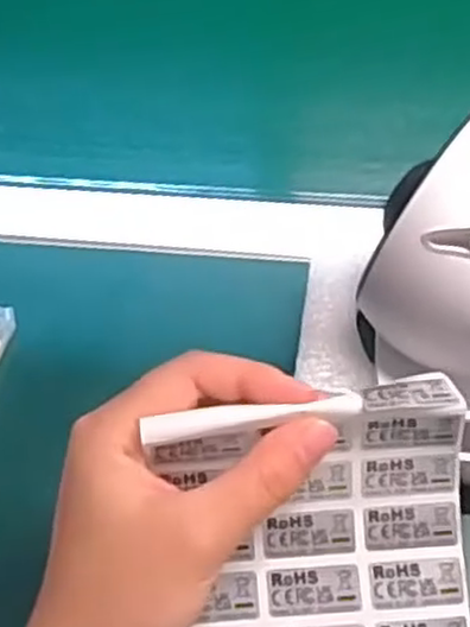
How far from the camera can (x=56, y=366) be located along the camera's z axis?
44.2 cm

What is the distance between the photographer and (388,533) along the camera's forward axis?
0.965 feet

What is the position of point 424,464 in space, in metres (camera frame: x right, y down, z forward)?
(0.064, 0.051, 0.289)

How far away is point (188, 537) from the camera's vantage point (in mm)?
262

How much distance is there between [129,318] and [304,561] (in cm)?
20.3

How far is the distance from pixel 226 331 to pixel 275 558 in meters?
0.193

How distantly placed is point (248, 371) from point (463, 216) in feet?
0.357

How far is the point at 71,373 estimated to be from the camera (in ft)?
1.460

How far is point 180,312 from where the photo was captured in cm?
46.7

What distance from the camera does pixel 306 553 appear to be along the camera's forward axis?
294mm

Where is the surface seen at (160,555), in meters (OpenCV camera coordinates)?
(-0.023, 0.075, 0.263)

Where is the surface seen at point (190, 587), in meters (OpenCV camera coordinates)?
(-0.014, 0.084, 0.261)

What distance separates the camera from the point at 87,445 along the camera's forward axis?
277 millimetres

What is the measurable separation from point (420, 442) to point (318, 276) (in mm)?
146

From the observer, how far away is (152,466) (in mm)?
280

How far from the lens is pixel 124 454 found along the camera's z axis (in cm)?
27.4
